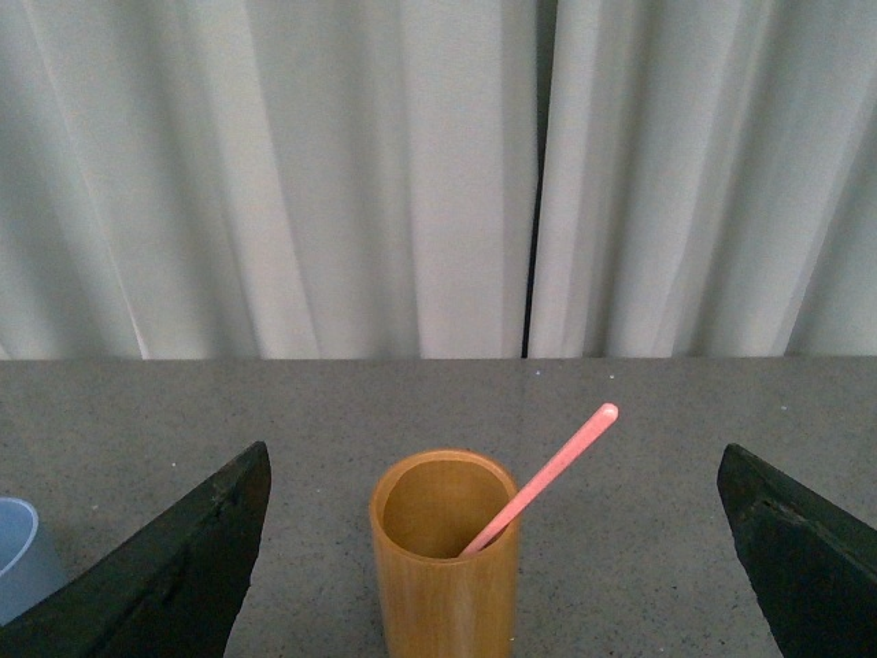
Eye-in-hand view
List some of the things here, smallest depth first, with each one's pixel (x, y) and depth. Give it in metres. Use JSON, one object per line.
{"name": "pink stick", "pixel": [606, 416], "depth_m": 0.215}
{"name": "brown cup", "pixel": [436, 602], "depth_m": 0.268}
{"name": "blue cup", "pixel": [30, 568], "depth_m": 0.315}
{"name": "white curtain", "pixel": [181, 178], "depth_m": 0.575}

